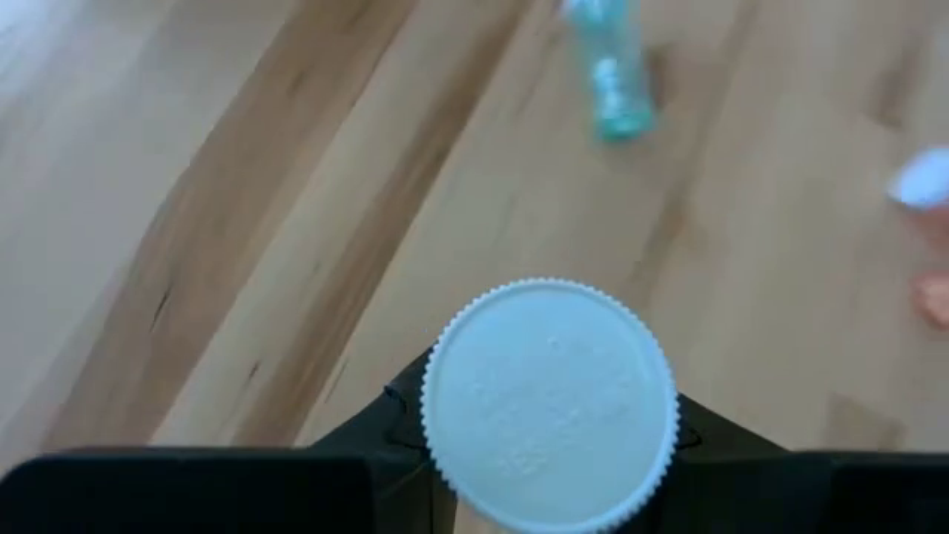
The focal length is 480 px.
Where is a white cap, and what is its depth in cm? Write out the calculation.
Position in the image: (552, 405)
Endpoints: (423, 406), (676, 406)
Span in pixels = 676 − 423 = 253 px
Real span ≈ 3.2 cm
Depth = focal length × real span ÷ span in pixels = 480 × 3.2 ÷ 253 = 6.1 cm
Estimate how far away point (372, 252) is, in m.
0.186
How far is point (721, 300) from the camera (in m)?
0.196
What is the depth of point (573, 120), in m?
0.205
